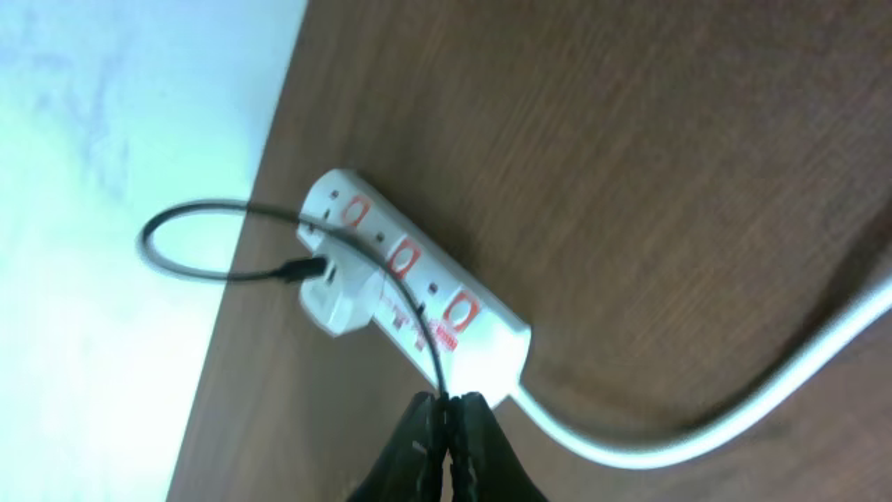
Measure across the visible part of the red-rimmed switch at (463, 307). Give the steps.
True span ≈ 2.2 cm
Opposite edges: (450, 325), (472, 298)
Apparent span = √((472 − 450)² + (325 − 298)²) = 35 px
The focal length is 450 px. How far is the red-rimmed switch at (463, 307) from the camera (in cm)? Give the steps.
Depth = focal length × true span ÷ apparent span = 450 × 2.2 ÷ 35 = 28.3 cm
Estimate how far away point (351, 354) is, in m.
0.38
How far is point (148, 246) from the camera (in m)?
0.40
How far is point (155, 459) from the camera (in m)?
0.60
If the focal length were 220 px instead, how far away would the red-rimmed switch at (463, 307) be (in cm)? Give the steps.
Depth = focal length × true span ÷ apparent span = 220 × 2.2 ÷ 35 = 13.8 cm
